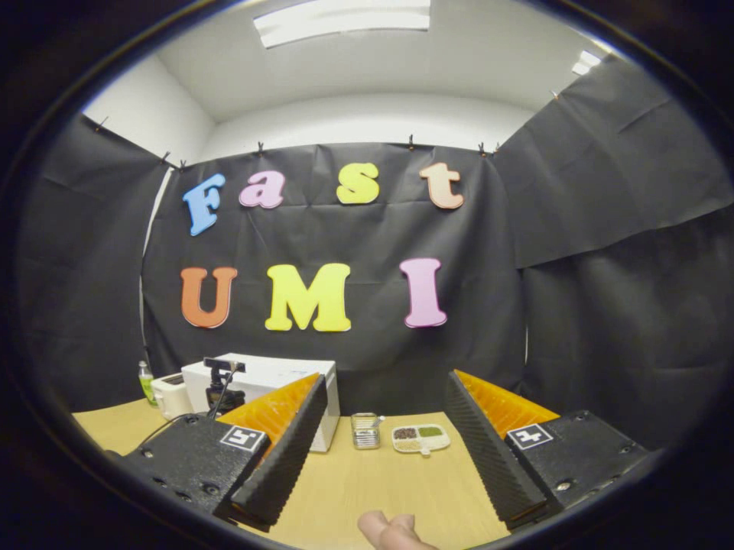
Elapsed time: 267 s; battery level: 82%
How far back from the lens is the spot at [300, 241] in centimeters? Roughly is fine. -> 99 centimeters
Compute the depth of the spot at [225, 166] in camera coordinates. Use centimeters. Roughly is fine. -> 106 centimeters
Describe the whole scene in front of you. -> You are looking through a wide, round lens at a room lined with black curtains, with large colourful letters on the back one. Below them is a pale wooden table with a white box, a small bottle, a divided dish and a few other items at the back. Your two black and orange jaws are open on either side, and someone's fingertips show at the bottom.
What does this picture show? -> It shows your open gripper over a pale wooden table, facing a black curtain with colourful letters spelling "Fast UMI".
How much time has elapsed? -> 267 s
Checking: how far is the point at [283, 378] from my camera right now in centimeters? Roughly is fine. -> 54 centimeters
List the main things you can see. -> Colourful letters, black curtains, gripper jaws, table, white box, small bottle, divided dish, fingertips
